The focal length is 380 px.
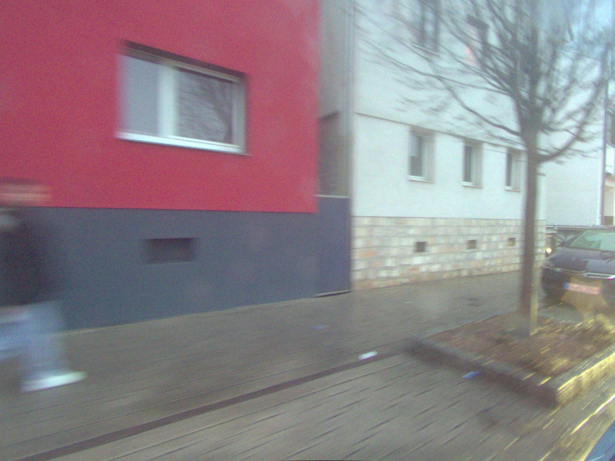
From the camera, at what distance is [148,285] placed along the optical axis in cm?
511

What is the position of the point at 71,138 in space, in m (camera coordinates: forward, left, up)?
(4.56, 2.74, 1.03)

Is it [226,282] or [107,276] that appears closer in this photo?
[107,276]

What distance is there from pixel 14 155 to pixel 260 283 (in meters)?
3.45

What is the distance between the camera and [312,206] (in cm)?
671

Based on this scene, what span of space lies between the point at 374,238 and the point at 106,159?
4.90 metres

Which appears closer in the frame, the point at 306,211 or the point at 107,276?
the point at 107,276

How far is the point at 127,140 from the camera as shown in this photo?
16.2 feet

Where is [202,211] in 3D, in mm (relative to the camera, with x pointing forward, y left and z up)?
(5561, 1509, 257)

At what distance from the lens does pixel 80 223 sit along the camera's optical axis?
15.3ft

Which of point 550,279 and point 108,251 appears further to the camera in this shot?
point 550,279

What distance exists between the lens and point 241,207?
5919 millimetres

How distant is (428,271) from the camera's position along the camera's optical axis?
858cm

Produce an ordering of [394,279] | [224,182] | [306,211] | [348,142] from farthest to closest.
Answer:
[394,279] → [348,142] → [306,211] → [224,182]

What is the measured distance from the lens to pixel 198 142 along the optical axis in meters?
5.68

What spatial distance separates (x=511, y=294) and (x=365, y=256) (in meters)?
5.58

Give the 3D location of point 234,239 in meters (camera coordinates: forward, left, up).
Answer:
(5.85, 1.10, -0.13)

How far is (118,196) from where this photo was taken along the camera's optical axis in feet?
16.0

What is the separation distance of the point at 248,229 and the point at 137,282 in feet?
5.61

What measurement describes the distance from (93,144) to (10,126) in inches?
30.6

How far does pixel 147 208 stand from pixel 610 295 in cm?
732

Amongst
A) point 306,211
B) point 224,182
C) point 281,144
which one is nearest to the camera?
point 224,182

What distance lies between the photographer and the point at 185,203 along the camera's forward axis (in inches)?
212
